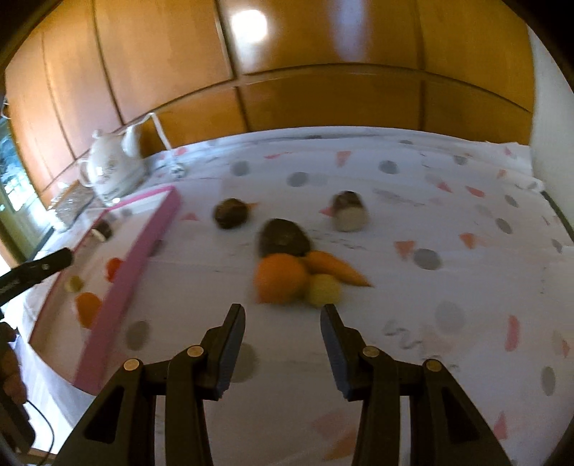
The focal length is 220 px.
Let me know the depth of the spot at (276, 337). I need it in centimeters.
15.1 cm

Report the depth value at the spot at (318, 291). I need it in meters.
0.154 m

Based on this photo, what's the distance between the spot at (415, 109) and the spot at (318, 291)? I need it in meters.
0.444 m

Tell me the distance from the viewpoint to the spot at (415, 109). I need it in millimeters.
328 mm

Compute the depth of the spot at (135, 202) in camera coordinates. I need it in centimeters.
31.7 cm

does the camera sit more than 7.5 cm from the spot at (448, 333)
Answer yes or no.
yes

